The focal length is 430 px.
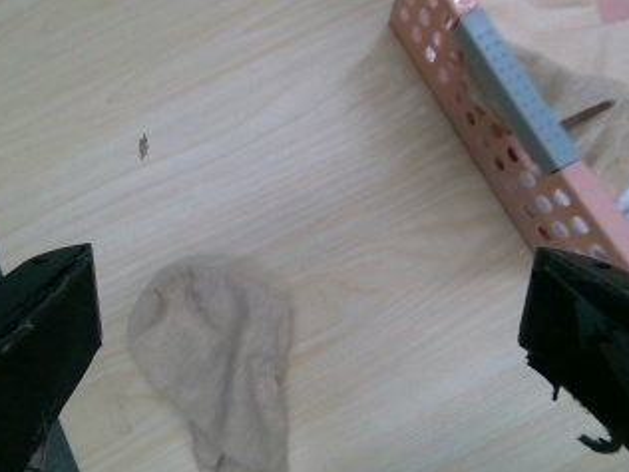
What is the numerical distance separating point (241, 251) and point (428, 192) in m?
0.12

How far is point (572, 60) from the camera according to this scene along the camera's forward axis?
27.4cm

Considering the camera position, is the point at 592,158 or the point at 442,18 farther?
the point at 592,158

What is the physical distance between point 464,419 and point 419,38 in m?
0.22

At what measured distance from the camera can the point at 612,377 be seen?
0.07 meters

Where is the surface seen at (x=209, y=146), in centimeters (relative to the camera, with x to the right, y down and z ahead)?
(-6.6, -5.6, 26.6)

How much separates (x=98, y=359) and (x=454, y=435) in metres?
0.21

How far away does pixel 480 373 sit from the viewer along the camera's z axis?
0.841ft

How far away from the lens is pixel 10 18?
0.888ft

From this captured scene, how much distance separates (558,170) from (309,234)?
0.13m

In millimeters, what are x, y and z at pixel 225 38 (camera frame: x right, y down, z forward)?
(-58, -129, 278)

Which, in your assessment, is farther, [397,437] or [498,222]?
[498,222]

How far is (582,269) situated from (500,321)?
19.5 cm

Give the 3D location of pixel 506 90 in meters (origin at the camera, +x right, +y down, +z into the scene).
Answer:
(0.081, -0.062, 0.193)

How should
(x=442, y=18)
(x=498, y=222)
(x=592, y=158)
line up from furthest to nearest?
(x=498, y=222) → (x=592, y=158) → (x=442, y=18)

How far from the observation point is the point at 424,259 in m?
0.26

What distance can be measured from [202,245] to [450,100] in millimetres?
171

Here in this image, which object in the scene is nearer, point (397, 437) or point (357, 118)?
point (397, 437)

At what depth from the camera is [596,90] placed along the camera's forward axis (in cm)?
21.0

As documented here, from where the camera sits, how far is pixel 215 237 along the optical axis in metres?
0.26

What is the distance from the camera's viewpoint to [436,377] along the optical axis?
254 mm

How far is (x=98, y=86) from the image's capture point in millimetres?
267

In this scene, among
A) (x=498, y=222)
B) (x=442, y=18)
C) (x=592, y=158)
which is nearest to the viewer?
(x=442, y=18)
